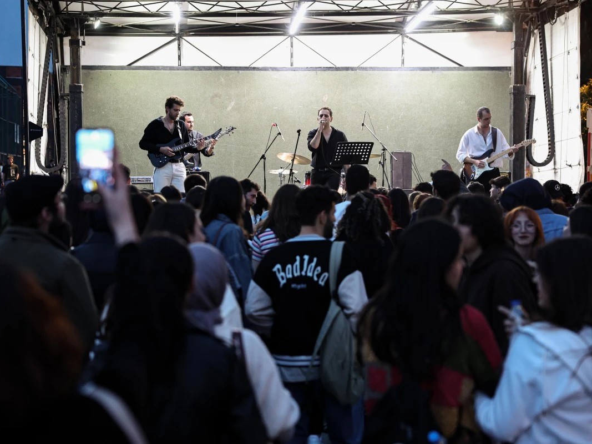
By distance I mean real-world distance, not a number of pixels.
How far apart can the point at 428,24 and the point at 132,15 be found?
677 centimetres

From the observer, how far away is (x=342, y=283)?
3992mm

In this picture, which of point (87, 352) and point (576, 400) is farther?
point (87, 352)

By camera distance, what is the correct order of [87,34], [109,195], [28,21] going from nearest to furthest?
[109,195]
[28,21]
[87,34]

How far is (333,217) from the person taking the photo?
4.70m

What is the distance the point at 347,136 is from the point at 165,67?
180 inches

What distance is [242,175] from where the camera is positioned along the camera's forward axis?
718 inches

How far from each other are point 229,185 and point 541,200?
2.23 meters

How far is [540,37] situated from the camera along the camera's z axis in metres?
16.1

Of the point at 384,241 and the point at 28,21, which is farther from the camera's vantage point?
the point at 28,21

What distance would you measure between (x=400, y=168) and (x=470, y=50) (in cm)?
471

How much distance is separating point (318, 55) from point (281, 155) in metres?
5.12

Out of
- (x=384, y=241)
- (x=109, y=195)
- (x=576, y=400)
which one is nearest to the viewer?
(x=109, y=195)

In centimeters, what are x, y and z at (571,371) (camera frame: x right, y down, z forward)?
(89, 48, 246)

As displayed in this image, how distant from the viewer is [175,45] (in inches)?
703

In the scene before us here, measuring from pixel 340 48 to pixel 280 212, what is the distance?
13481mm

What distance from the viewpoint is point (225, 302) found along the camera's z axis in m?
3.02

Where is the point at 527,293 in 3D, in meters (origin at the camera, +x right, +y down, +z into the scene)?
(1.03, 0.32, 3.41)

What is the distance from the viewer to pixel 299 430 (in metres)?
4.29

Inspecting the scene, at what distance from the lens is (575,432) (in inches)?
98.7

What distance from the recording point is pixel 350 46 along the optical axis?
59.3ft

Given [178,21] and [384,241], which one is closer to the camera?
[384,241]

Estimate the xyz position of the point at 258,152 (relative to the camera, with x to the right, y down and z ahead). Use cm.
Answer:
(-89, -165, 1815)
